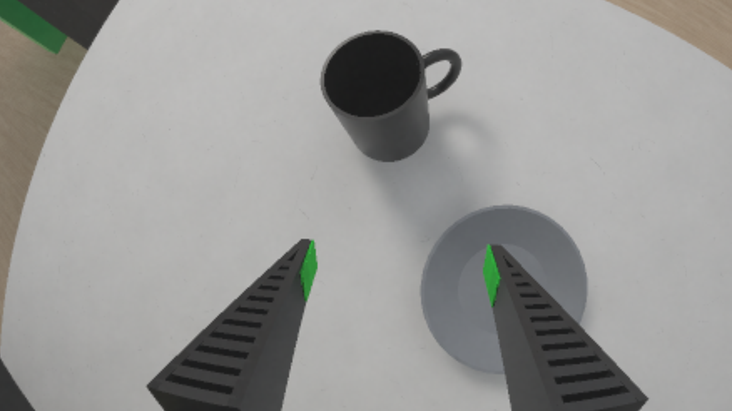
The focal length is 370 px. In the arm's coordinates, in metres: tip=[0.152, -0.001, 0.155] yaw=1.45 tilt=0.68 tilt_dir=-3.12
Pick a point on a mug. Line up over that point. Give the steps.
Mug: pixel (380, 87)
Spot straight below the gripper: (423, 264)
Error right in the image ≈ -0.044 m
Error up in the image ≈ 0.166 m
Image right, in the arm's axes = (cos(yaw), sin(yaw)) = (cos(1.45), sin(1.45)) = (0.121, 0.993)
Image up, in the arm's axes = (-sin(yaw), cos(yaw)) = (-0.993, 0.121)
Move = error right × image right + error up × image up = -0.044 × (0.121, 0.993) + 0.166 × (-0.993, 0.121) = (-0.170, -0.024) m
New position = tip + move = (0.152, -0.001) + (-0.170, -0.024) = (-0.018, -0.025) m
Length of the move = √((-0.170)² + (-0.024)²) = 0.172 m
Lined up already (within 0.02 m)? 0.172 ≥ 0.02, so no
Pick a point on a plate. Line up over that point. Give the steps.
Plate: pixel (463, 284)
Spot straight below the gripper: (423, 264)
Error right in the image ≈ 0.036 m
Error up in the image ≈ -0.017 m
Image right, in the arm's axes = (cos(yaw), sin(yaw)) = (cos(1.45), sin(1.45)) = (0.121, 0.993)
Image up, in the arm's axes = (-sin(yaw), cos(yaw)) = (-0.993, 0.121)
Move = error right × image right + error up × image up = 0.036 × (0.121, 0.993) + (-0.017) × (-0.993, 0.121) = (0.021, 0.034) m
New position = tip + move = (0.152, -0.001) + (0.021, 0.034) = (0.173, 0.033) m
Length of the move = √(0.021² + 0.034²) = 0.040 m
Lined up already (within 0.02 m)? 0.040 ≥ 0.02, so no
